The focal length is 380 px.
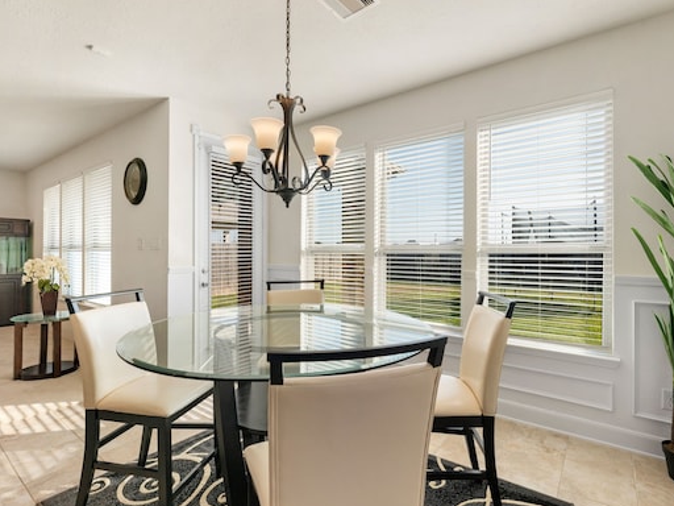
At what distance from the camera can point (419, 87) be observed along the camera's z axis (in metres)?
3.26

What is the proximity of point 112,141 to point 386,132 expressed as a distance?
3.17 metres

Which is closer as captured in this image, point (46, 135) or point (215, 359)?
point (215, 359)

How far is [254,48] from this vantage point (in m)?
2.73

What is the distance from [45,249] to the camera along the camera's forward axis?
21.1 feet

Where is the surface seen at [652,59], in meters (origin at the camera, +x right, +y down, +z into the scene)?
(1.90, -1.16, 2.23)

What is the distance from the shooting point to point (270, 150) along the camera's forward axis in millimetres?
1996

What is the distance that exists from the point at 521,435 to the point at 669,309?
117cm

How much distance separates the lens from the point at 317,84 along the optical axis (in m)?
3.28

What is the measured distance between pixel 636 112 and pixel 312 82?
91.0 inches

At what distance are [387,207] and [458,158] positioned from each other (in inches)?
30.4

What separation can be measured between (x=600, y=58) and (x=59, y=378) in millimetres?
5121

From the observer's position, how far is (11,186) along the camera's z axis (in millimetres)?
7031

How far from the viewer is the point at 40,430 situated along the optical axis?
2661 millimetres

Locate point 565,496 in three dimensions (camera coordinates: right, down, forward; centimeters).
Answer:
(113, 120, 182)

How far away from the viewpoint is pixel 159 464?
60.8 inches

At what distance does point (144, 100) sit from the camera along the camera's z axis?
12.2 feet

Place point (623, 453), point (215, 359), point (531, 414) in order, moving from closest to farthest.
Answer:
point (215, 359)
point (623, 453)
point (531, 414)

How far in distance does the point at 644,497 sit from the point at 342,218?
2963 millimetres

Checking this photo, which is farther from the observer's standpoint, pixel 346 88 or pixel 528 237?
pixel 346 88

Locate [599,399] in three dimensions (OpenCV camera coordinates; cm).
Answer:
(167, 93, 234)

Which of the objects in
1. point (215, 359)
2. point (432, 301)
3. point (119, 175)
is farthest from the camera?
point (119, 175)

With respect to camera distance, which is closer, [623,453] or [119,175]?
[623,453]
